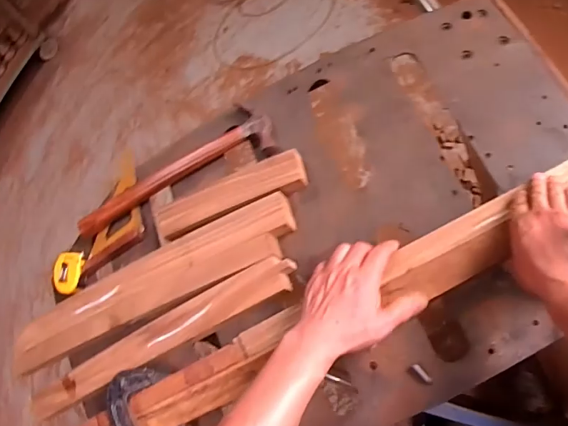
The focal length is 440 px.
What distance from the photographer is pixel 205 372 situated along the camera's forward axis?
0.521 meters

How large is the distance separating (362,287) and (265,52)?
4.683ft

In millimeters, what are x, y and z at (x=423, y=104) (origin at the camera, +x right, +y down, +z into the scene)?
(185, -151, 567)

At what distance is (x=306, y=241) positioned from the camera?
0.570 m

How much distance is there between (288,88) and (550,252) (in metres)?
0.440

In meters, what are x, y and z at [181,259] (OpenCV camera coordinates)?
(-0.144, 0.060, 0.591)

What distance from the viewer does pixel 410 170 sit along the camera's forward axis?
1.796 feet

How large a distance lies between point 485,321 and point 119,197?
56.2 centimetres

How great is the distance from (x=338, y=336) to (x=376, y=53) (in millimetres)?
416

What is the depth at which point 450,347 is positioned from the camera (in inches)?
18.18

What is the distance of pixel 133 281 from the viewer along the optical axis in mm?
612

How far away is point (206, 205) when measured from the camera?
614 mm

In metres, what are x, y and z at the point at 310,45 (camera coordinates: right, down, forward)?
(0.067, -0.641, 1.625)

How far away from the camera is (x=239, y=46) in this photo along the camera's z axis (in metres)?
1.740

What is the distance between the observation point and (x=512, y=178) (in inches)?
19.41

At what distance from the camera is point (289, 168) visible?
0.578 m

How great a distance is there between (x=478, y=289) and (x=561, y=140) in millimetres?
234
